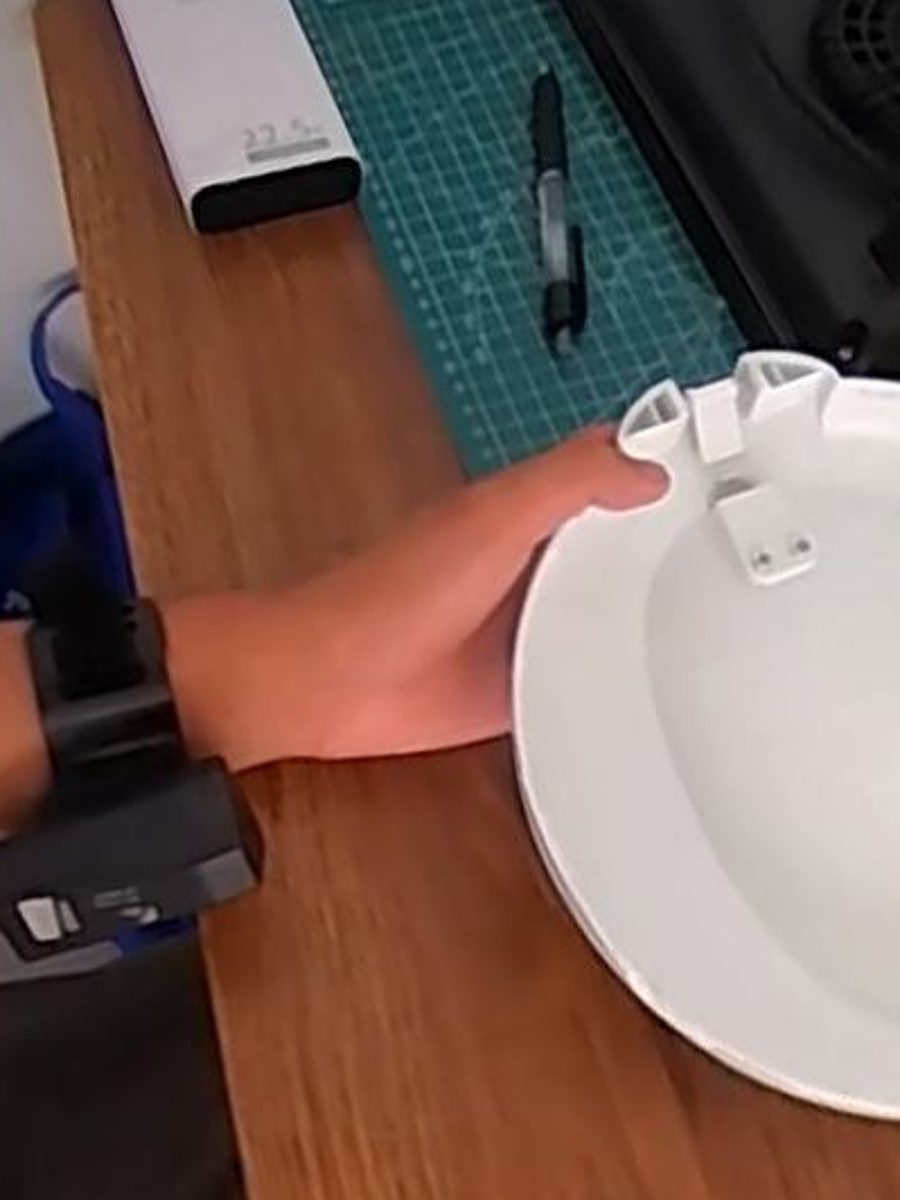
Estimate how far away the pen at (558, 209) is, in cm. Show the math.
Edges: (549, 68), (566, 352)
Actual size across the view ~ 10.8 cm
Apparent size = sqrt((566 - 549)**2 + (352 - 68)**2) = 285 px
Focal length ~ 1560 px
Depth = focal length * actual size / apparent size = 1560 * 10.8 / 285 = 59.1 cm
